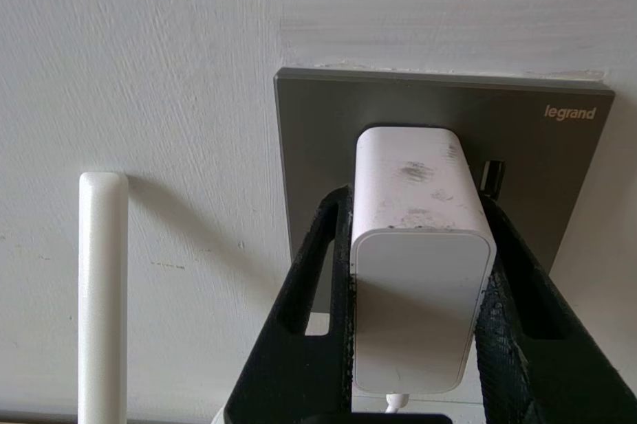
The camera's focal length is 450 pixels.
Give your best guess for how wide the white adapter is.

about 1.2 in

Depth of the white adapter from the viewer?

about 3.6 in

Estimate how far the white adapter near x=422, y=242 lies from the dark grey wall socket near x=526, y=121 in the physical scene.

about 2.1 in

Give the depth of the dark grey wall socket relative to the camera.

about 4.7 in

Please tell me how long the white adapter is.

about 2.8 in

